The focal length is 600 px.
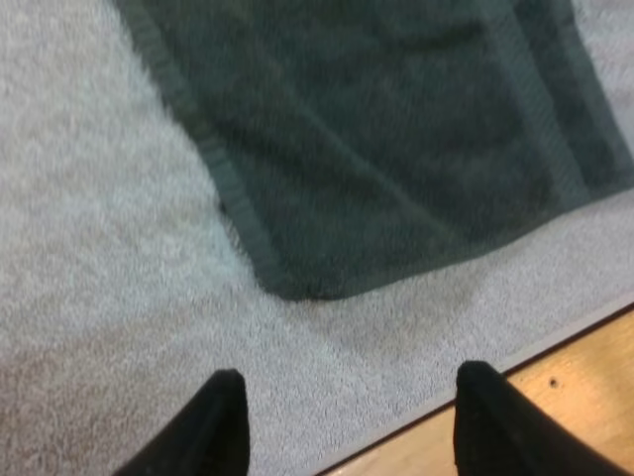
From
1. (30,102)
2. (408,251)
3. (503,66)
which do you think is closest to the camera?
(30,102)

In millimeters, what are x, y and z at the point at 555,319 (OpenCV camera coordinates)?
(138, 43, 372)

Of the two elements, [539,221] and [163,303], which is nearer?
[163,303]

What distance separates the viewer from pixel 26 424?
0.884ft

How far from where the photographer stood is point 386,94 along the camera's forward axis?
359 millimetres

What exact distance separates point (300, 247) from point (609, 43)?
0.904 ft

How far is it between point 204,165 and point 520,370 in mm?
217

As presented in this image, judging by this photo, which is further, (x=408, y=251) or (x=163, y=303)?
(x=408, y=251)

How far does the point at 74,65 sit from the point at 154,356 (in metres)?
0.150

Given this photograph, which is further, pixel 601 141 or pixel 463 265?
pixel 601 141

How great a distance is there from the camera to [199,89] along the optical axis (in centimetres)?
32.2

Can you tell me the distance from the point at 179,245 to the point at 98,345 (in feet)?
0.200

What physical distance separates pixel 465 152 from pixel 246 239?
0.485 feet

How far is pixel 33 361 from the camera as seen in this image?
0.901 feet

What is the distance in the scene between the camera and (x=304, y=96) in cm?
34.2

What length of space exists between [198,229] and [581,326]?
0.240m

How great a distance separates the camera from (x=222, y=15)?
1.096ft

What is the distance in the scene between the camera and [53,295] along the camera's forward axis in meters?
0.283

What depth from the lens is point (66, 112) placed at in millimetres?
299

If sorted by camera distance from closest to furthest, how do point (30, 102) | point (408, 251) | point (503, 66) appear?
point (30, 102) < point (408, 251) < point (503, 66)

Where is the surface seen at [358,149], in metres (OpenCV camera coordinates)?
(0.016, -0.057, 0.347)

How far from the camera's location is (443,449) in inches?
13.00

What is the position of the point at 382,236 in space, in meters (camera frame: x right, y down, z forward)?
(0.030, -0.007, 0.342)
